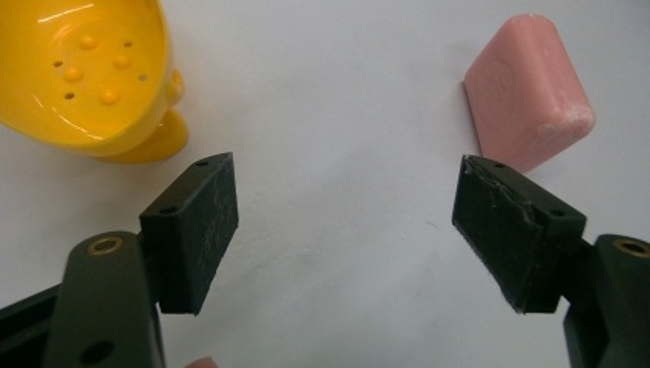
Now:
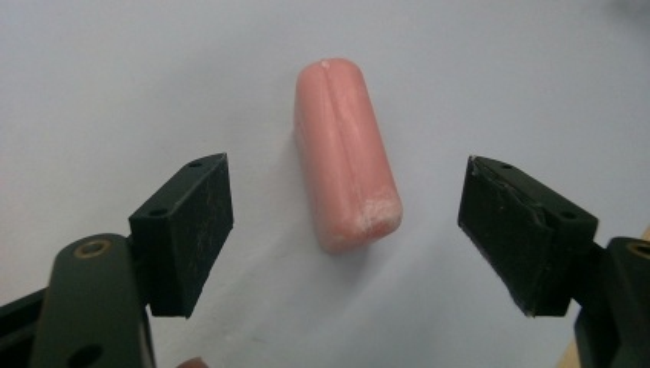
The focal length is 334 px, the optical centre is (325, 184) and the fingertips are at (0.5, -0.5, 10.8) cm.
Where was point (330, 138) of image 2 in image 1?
[538, 60]
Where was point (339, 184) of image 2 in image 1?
[548, 88]
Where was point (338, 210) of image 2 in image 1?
[548, 104]
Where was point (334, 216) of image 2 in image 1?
[544, 108]
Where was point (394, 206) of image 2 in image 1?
[592, 113]
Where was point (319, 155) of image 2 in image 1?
[527, 71]
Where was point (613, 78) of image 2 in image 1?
out of view
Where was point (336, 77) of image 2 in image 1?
[539, 25]
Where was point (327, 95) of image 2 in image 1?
[532, 35]
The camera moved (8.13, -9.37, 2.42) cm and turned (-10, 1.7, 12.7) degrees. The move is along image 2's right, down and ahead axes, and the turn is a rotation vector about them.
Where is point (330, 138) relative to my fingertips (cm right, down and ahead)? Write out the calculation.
Match in image 1: (538, 60)
Lens distortion: small
With the camera's turn undone = (538, 60) rotated by (10, -1.7, -12.7) degrees = (503, -57)
Disparity in y = -57 − 138 = -195 px
Pixels from centre = -57 − 184 = -241 px
Depth = (focal length × move down − pixels from centre × move ahead) / disparity = (334 × (-9.37) − (-241) × 2.42) / (-195) = (-3129.58 − (-583.22)) / (-195) = -2546.36 / (-195) = 13.1 cm
Right of the camera = (x − centre x) × depth / focal length = (330 − 325) × 13.1 / 334 = 0.2 cm
Down from the camera = (y − centre y) × depth / focal length = (138 − 184) × 13.1 / 334 = -1.8 cm
From the fingertips = (right, down, depth) − fingertips = (0.2, -1.8, 13.1) − (0.5, -0.5, 10.8) = (-0.3, -1.3, 2.3) cm
Between the fingers? no
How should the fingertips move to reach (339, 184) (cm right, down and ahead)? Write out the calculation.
Match in image 1: (548, 88)
Lens distortion: small
With the camera's turn undone = (548, 88) rotated by (10, -1.7, -12.7) degrees = (517, -26)
Disparity in y = -26 − 184 = -210 px
Pixels from centre = -26 − 184 = -210 px
Depth = (focal length × move down − pixels from centre × move ahead) / disparity = (334 × (-9.37) − (-210) × 2.42) / (-210) = (-3129.58 − (-508.2)) / (-210) = -2621.38 / (-210) = 12.5 cm
Right of the camera = (x − centre x) × depth / focal length = (339 − 325) × 12.5 / 334 = 0.5 cm
Down from the camera = (y − centre y) × depth / focal length = (184 − 184) × 12.5 / 334 = 0.0 cm
From the fingertips = (right, down, depth) − fingertips = (0.5, 0.0, 12.5) − (0.5, -0.5, 10.8) = (0.0, 0.5, 1.7) cm
Between the fingers? no
